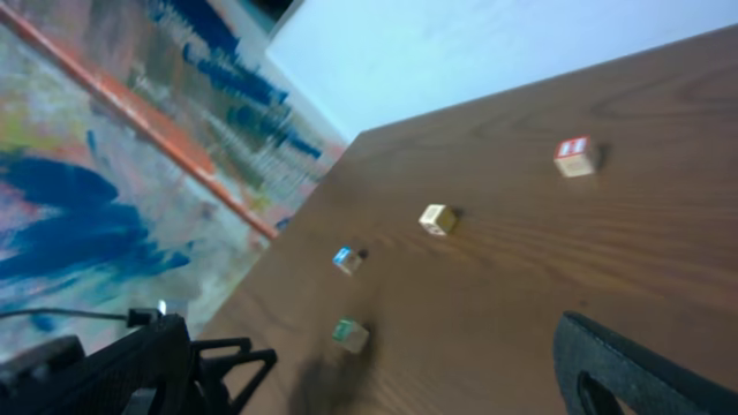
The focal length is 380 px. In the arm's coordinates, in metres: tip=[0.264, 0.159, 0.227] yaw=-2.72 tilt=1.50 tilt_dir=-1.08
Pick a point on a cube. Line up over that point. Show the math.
Cube: pixel (574, 159)
Spot straight below the gripper: below the image
Error right in the image ≈ 0.110 m
Error up in the image ≈ 0.300 m
Image right, in the arm's axes = (cos(yaw), sin(yaw)) = (cos(-2.72), sin(-2.72)) = (-0.912, -0.409)
Image up, in the arm's axes = (-sin(yaw), cos(yaw)) = (0.409, -0.912)
Move = error right × image right + error up × image up = 0.110 × (-0.912, -0.409) + 0.300 × (0.409, -0.912) = (0.022, -0.319) m
New position = tip + move = (0.264, 0.159) + (0.022, -0.319) = (0.286, -0.160) m
Length of the move = √(0.022² + (-0.319)²) = 0.320 m
Lined up already (within 0.02 m)? 0.320 ≥ 0.02, so no
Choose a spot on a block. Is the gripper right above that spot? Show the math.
Block: pixel (439, 217)
Spot straight below the gripper: below the image
Error right in the image ≈ -0.052 m
Error up in the image ≈ 0.352 m
Image right, in the arm's axes = (cos(yaw), sin(yaw)) = (cos(-2.72), sin(-2.72)) = (-0.912, -0.409)
Image up, in the arm's axes = (-sin(yaw), cos(yaw)) = (0.409, -0.912)
Move = error right × image right + error up × image up = -0.052 × (-0.912, -0.409) + 0.352 × (0.409, -0.912) = (0.191, -0.300) m
New position = tip + move = (0.264, 0.159) + (0.191, -0.300) = (0.455, -0.141) m
Length of the move = √(0.191² + (-0.300)²) = 0.356 m
Lined up (within 0.02 m)? 0.356 ≥ 0.02, so no
